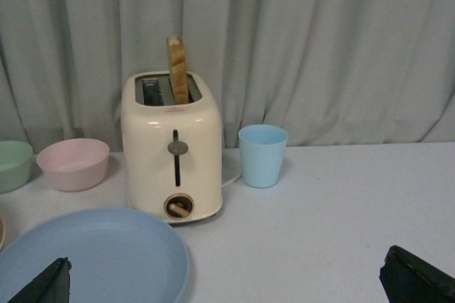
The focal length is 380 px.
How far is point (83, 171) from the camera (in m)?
0.603
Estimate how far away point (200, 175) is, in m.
0.493
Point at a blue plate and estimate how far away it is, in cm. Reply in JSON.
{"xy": [129, 260], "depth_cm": 47.4}
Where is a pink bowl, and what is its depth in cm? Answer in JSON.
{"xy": [67, 174], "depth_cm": 59.7}
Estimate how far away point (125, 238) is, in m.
0.509
